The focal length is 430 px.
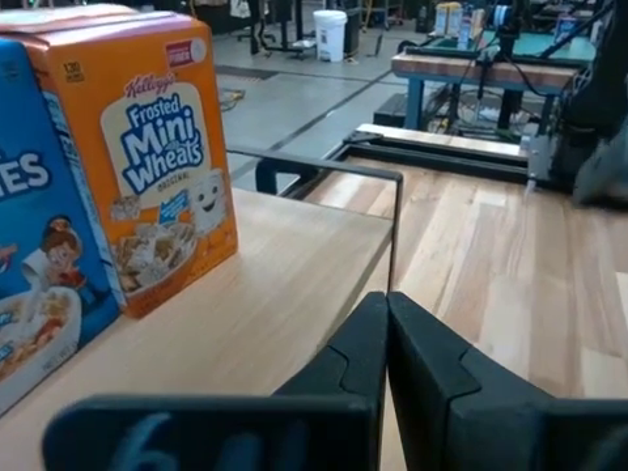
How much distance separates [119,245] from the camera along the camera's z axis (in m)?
0.188

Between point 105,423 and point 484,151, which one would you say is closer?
point 105,423

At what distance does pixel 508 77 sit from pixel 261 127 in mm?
2453

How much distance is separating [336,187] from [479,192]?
0.223 meters

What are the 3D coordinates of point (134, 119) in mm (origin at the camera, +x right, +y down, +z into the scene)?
(-70, -46, 174)

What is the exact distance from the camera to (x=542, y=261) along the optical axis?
0.485 m

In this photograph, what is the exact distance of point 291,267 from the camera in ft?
0.790

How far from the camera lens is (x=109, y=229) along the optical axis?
0.182m

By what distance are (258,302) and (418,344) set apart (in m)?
0.150

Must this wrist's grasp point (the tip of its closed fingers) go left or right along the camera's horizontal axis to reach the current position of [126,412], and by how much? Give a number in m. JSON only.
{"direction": "left", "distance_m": 0.035}

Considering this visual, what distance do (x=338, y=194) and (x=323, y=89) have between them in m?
4.389

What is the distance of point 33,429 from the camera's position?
6.38 inches

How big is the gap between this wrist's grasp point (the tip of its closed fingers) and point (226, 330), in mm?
113

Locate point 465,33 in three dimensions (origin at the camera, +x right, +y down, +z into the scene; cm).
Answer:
(70.9, -94.8, 193.0)

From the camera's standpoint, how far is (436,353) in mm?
70

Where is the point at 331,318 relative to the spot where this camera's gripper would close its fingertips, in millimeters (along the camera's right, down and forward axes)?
(-11, 20, 97)

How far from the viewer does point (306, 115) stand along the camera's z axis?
3.945 m

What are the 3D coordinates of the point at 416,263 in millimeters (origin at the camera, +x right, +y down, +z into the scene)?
(122, 33, 492)

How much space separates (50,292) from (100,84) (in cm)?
8.2

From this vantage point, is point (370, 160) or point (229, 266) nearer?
point (229, 266)

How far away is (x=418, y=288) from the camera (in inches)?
17.77

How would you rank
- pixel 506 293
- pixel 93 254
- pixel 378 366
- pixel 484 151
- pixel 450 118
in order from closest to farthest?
pixel 378 366 < pixel 93 254 < pixel 506 293 < pixel 484 151 < pixel 450 118

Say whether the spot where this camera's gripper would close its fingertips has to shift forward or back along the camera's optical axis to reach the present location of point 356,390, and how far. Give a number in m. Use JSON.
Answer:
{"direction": "back", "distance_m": 0.049}

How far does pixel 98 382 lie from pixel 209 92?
0.134m

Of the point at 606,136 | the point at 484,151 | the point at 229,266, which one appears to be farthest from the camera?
the point at 484,151

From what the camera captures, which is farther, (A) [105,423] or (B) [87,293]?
(B) [87,293]

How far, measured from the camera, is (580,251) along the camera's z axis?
0.498 meters
